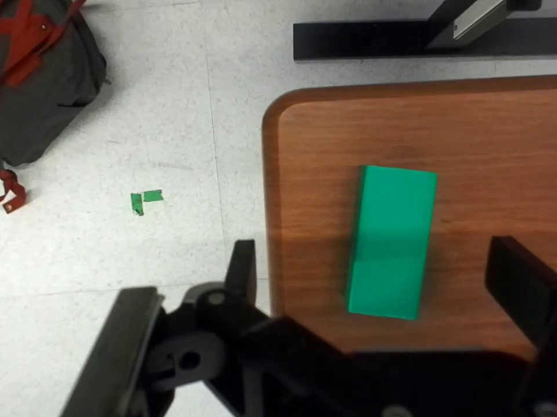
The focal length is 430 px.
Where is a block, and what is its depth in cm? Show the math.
Pixel: (392, 243)
Edge pixels: (381, 317), (399, 168)
Size in the image = √((399 - 381)² + (317 - 168)²) = 150 px
Physical size ≈ 6.0 cm
Depth = focal length × physical size / size in the image = 430 × 6.0 / 150 = 17.2 cm
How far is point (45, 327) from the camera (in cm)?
101.5
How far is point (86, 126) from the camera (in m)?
0.947
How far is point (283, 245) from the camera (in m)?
0.188
